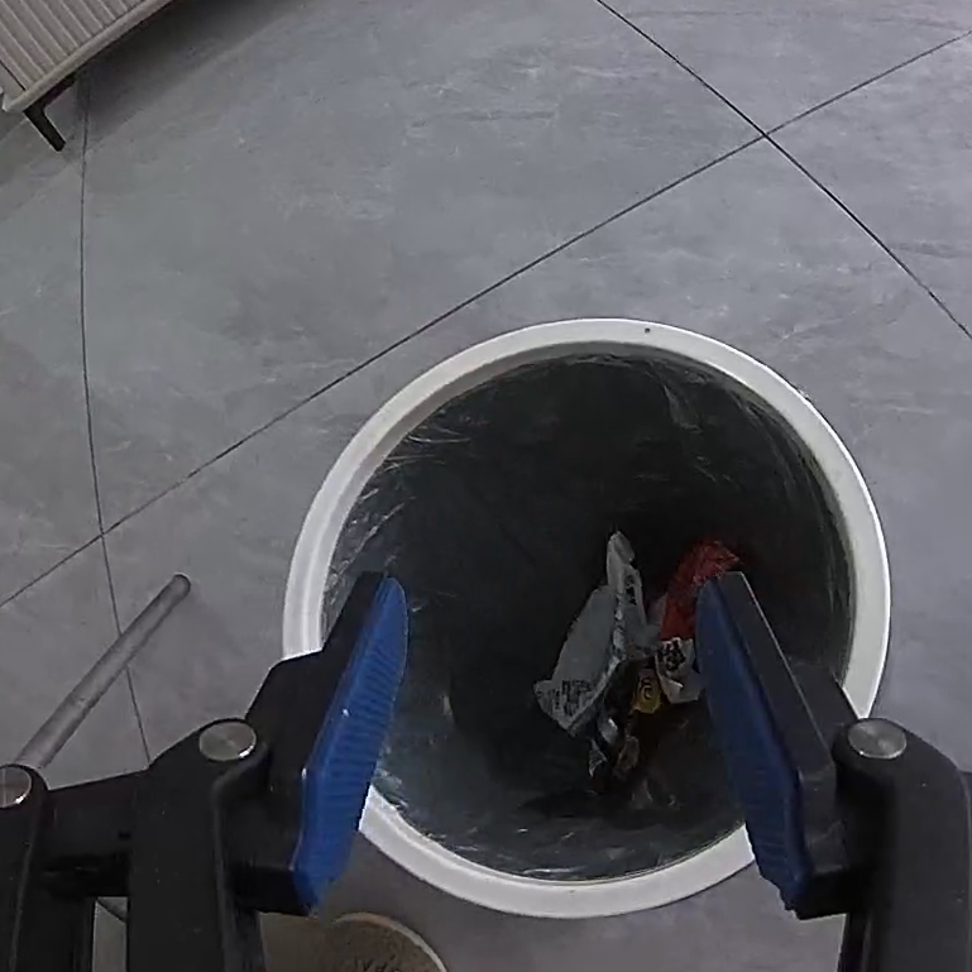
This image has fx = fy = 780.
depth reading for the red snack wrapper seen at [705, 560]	45.2 centimeters
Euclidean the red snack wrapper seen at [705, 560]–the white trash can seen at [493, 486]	14.1 centimeters
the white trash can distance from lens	40.6 centimeters
